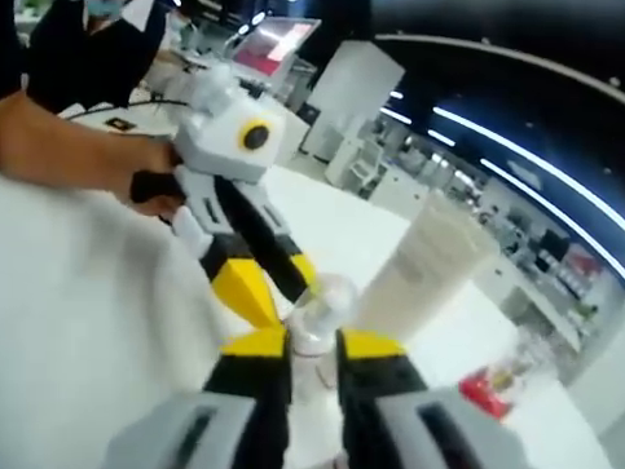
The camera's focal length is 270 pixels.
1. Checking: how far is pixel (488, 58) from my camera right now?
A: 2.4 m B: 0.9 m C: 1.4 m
A
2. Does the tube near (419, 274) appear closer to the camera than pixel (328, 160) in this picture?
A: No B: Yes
B
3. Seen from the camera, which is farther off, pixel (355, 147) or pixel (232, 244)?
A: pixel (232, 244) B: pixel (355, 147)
B
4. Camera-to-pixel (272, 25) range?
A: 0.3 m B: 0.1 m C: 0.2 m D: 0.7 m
D
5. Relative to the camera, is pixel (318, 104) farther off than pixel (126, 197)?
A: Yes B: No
A
